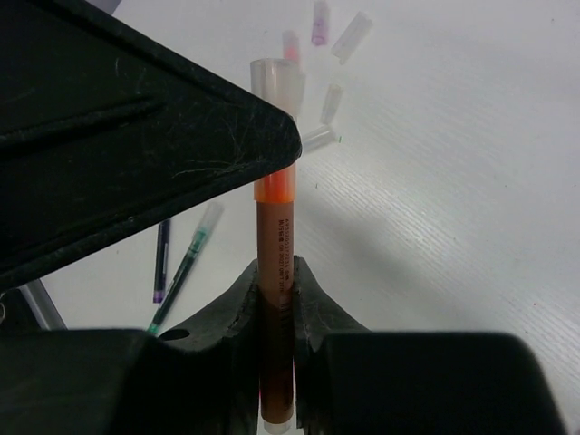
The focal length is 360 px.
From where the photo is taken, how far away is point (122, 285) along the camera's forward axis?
367mm

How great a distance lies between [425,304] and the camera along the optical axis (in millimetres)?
248

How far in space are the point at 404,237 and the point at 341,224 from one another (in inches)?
1.96

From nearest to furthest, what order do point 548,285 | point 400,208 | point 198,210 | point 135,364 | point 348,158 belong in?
point 135,364 → point 548,285 → point 400,208 → point 348,158 → point 198,210

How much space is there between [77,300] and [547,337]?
1.409ft

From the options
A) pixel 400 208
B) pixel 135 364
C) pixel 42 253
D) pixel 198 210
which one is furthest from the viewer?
pixel 198 210

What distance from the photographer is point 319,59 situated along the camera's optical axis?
0.322 m

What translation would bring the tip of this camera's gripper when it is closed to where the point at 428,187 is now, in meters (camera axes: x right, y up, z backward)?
(0.105, 0.043, -0.113)

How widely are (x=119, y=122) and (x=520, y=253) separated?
245mm

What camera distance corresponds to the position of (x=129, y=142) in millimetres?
77

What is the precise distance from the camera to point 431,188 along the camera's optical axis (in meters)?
0.261

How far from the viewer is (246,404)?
3.33 inches

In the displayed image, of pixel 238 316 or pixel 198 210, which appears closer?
pixel 238 316

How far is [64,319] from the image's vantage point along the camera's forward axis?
1.287 feet

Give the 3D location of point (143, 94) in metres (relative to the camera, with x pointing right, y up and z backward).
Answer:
(-0.032, 0.027, -0.076)

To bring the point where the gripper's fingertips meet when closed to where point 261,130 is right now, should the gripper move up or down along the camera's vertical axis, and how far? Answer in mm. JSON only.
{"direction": "up", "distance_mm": 42}

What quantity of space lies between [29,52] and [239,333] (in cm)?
6.8

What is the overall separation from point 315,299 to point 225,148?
4.6 cm

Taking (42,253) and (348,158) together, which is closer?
(42,253)

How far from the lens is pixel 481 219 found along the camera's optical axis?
9.59 inches

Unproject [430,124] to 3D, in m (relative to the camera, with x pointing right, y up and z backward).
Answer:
(0.105, 0.072, -0.270)

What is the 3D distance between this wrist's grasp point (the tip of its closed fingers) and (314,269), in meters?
0.141

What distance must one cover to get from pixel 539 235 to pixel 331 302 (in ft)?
0.653

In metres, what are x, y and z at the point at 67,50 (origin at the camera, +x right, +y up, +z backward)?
(-0.044, 0.033, -0.070)

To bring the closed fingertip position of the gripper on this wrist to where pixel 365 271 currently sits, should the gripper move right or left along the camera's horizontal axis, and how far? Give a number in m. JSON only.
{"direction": "right", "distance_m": 0.061}

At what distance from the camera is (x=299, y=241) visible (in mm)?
296

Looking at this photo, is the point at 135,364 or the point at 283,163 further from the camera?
the point at 283,163
